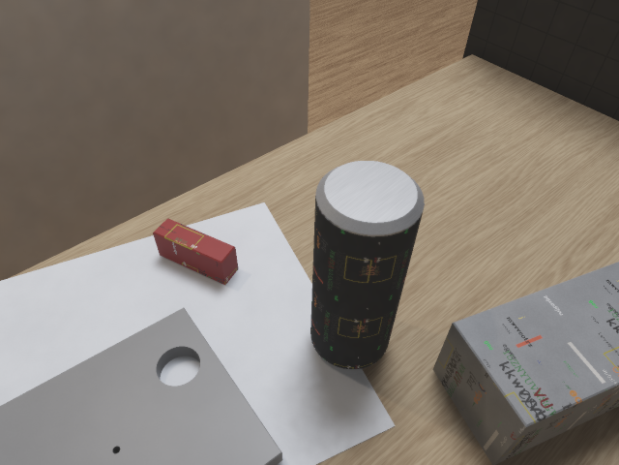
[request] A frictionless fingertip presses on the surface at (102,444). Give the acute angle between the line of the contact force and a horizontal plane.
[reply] 90 deg
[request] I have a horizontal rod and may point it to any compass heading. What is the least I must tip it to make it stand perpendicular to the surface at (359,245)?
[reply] 0 deg
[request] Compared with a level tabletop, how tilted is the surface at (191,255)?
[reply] 89 deg
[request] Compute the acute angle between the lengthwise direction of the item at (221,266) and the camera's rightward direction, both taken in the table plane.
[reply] 28 deg
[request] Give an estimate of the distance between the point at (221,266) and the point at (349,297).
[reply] 0.12 metres
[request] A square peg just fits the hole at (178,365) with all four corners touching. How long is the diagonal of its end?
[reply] 0.03 metres
